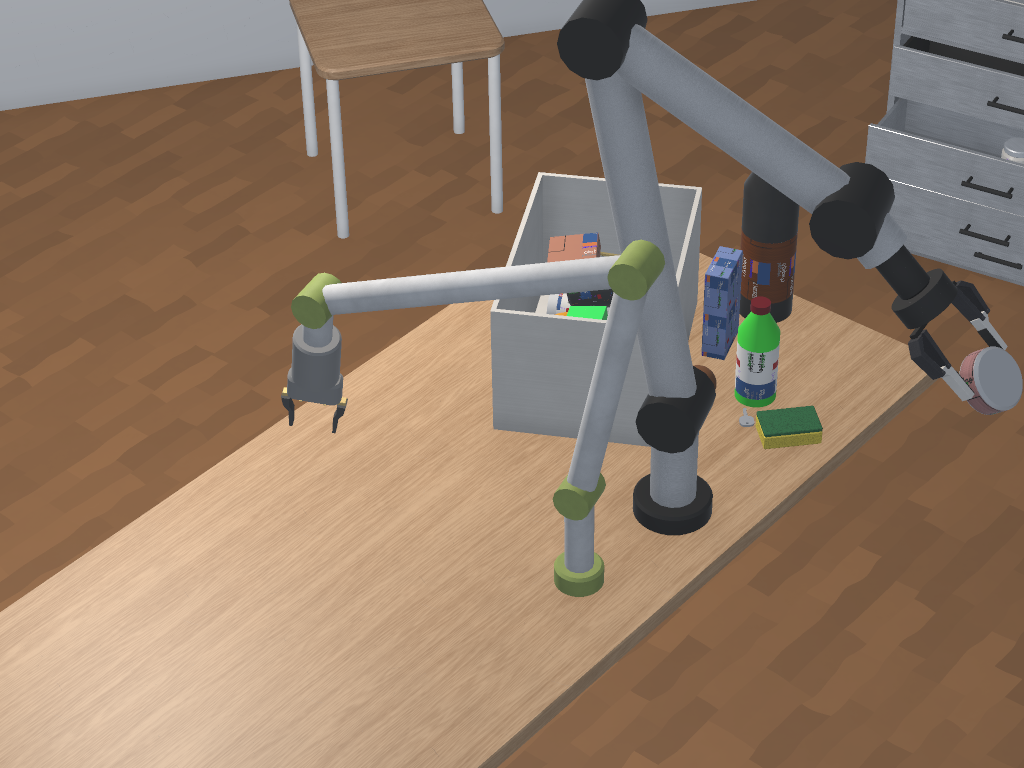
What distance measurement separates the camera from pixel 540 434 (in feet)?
11.38

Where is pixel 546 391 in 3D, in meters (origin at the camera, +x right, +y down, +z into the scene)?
(0.051, 0.011, 3.415)

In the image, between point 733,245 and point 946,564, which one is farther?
point 733,245

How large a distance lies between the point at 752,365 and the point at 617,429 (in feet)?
0.75

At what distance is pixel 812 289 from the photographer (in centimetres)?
529.3

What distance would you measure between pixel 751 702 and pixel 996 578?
1.982 feet

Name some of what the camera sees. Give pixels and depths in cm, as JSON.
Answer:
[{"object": "sponge", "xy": [789, 427], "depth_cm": 342.4}, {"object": "bottle", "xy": [768, 247], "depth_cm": 359.0}]

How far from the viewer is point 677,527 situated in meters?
3.27

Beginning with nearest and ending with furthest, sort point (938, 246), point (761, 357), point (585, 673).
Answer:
point (585, 673) → point (761, 357) → point (938, 246)

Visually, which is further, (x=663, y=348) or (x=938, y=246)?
(x=938, y=246)

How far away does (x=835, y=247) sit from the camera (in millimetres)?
2907

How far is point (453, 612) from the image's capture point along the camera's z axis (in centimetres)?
316.3

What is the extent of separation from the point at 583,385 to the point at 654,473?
0.21m

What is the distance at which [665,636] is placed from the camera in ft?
14.43

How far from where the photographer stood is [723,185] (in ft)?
18.52

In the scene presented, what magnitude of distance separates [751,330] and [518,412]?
0.37 meters

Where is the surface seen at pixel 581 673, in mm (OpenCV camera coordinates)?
(93, 385, 3066)

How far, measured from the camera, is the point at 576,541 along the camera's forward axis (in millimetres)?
3135
